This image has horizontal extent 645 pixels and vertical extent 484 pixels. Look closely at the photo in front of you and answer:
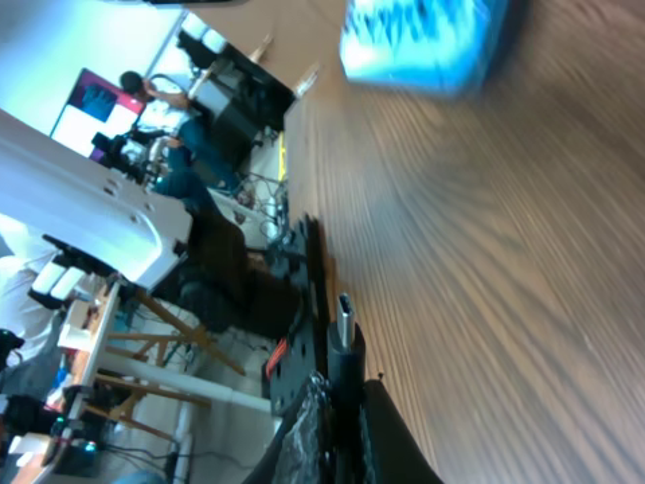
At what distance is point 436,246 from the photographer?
0.368 m

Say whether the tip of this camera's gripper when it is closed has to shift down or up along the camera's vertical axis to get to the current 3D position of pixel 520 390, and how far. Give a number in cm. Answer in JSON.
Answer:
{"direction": "down", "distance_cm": 5.6}

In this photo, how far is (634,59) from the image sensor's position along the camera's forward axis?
0.945 ft

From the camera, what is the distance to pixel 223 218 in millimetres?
421

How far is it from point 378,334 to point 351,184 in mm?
217

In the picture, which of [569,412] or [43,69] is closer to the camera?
[569,412]

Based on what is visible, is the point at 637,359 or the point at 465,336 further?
the point at 465,336

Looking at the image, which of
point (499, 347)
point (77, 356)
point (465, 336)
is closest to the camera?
point (499, 347)

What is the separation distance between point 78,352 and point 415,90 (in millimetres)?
1753

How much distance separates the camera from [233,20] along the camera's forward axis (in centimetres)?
86.8

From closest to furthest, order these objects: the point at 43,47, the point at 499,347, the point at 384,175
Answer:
the point at 499,347, the point at 384,175, the point at 43,47

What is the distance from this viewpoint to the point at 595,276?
247 mm

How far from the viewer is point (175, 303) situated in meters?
0.369

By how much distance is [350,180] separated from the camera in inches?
21.41

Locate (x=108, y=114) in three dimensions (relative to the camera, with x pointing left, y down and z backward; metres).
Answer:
(1.694, -1.010, -3.584)

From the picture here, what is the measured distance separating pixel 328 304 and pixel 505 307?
0.212 m

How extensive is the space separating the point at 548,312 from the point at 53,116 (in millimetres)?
4132

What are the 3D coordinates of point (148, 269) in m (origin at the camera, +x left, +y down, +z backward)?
(0.133, 0.021, -0.346)

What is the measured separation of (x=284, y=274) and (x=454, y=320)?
0.742ft

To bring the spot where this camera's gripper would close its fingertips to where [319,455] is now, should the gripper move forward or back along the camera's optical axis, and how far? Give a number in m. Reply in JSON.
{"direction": "back", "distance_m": 0.032}

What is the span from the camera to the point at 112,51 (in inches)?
141.73

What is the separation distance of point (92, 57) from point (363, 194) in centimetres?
384.9

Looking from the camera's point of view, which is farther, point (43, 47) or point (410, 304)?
point (43, 47)

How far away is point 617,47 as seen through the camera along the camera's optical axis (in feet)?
0.997

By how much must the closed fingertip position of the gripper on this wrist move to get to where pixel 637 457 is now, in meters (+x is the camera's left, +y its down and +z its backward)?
(-0.143, 0.069, -0.100)

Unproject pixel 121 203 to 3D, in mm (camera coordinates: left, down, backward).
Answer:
(149, -29, -337)

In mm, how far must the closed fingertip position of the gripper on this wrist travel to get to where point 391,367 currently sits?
267
